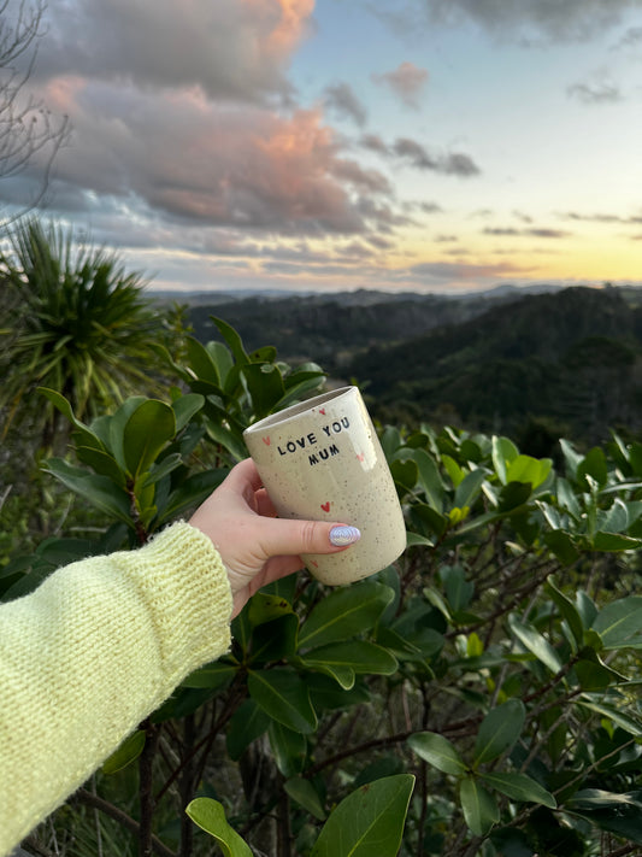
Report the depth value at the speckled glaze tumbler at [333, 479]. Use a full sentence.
In camera coordinates, the speckled glaze tumbler at [333, 479] has a depth of 44.3 cm.
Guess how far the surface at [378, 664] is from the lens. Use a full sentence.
The z-distance from the camera to the surface at [378, 664] is 48.6 cm.
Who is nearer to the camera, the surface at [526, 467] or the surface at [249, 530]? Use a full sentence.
For the surface at [526, 467] versus the surface at [249, 530], closer to the camera is the surface at [249, 530].
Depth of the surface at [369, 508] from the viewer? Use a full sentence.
The surface at [369, 508] sits 45.5 cm from the camera.
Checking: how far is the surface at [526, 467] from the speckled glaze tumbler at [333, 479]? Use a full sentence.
As the crow flies, the surface at [526, 467] to the speckled glaze tumbler at [333, 479] is 25.8 cm.
